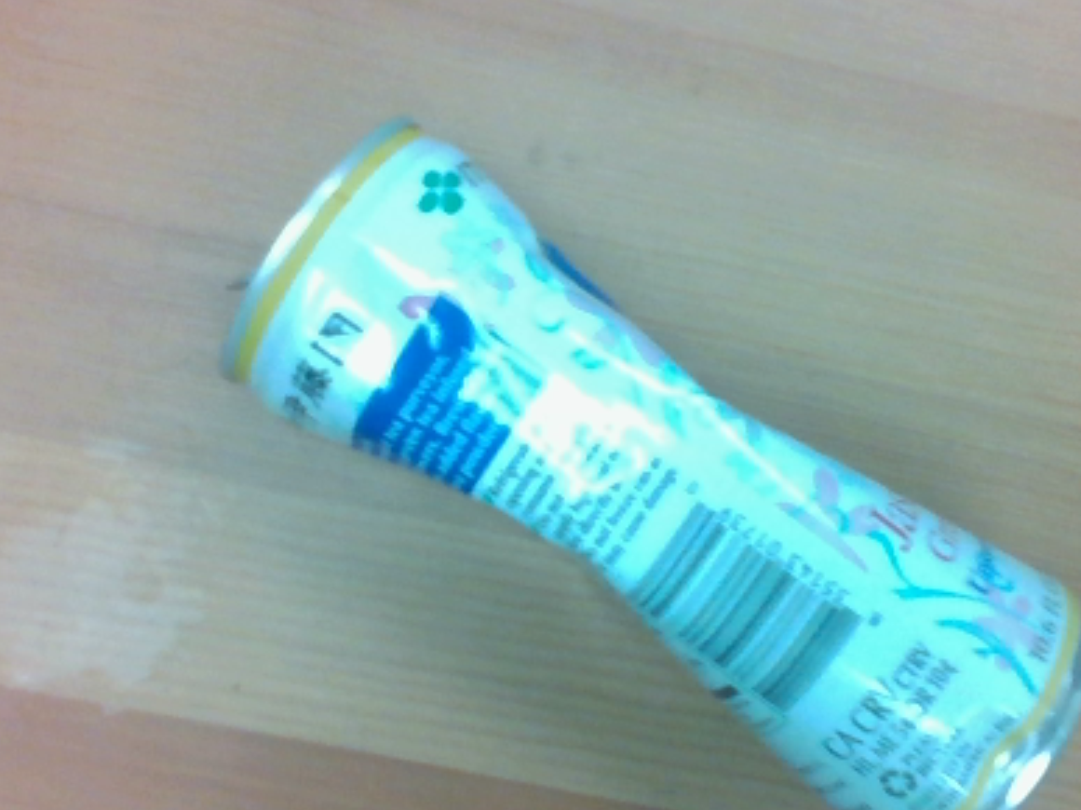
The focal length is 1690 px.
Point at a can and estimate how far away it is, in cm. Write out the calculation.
Location: (912, 668)
Opposite edges: (289, 226), (1046, 771)
Size in pixels = √((1046 - 289)² + (771 - 226)²) = 933 px
True size ≈ 14.6 cm
Depth = focal length × true size / size in pixels = 1690 × 14.6 / 933 = 26.4 cm
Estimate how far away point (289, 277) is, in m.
0.260
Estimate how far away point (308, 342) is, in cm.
26.2
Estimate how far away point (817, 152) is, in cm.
32.4
